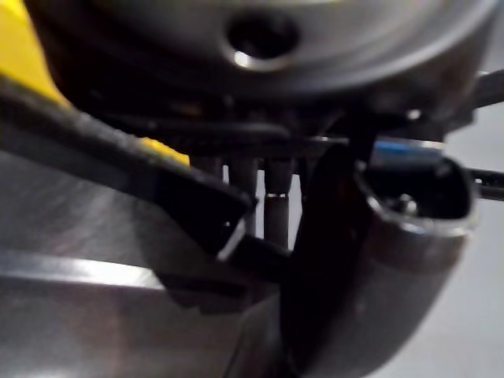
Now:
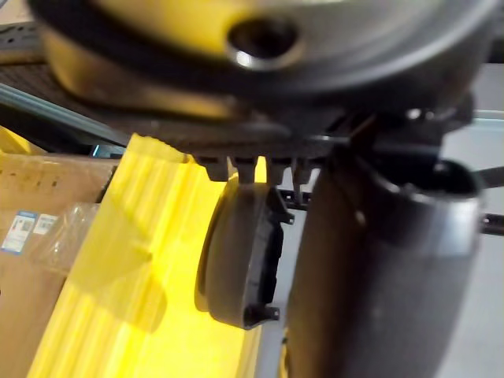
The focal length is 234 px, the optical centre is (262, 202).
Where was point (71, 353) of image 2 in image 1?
out of view
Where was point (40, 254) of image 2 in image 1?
out of view
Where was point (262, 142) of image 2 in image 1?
on the gripper
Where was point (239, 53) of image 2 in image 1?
moved
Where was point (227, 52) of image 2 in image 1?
moved
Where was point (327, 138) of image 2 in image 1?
on the gripper
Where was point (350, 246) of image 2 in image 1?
on the gripper
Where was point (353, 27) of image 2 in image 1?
moved
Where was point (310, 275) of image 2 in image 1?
on the gripper
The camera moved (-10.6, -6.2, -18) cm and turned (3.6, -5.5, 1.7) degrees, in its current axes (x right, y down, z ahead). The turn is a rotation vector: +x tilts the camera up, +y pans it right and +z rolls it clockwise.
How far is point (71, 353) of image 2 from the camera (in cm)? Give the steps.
In image 1: out of view, so can't triangulate
Depth ≈ 11.6 cm
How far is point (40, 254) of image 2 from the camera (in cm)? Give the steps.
In image 1: out of view, so can't triangulate
Depth ≈ 34.4 cm
